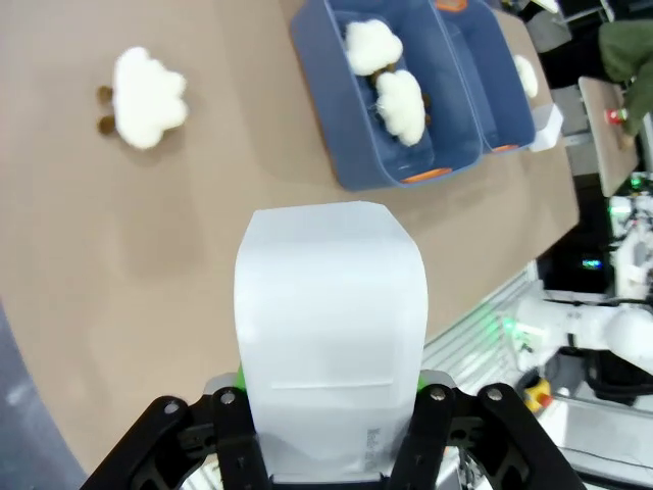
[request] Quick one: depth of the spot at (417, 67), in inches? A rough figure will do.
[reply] 20 in
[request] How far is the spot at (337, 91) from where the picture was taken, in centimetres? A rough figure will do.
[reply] 39 cm
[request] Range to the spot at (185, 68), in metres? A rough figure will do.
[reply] 0.36 m
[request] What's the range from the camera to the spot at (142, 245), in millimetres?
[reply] 340 mm
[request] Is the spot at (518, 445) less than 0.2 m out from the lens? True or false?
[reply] true
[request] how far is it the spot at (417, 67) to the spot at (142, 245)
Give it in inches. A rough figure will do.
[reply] 18 in
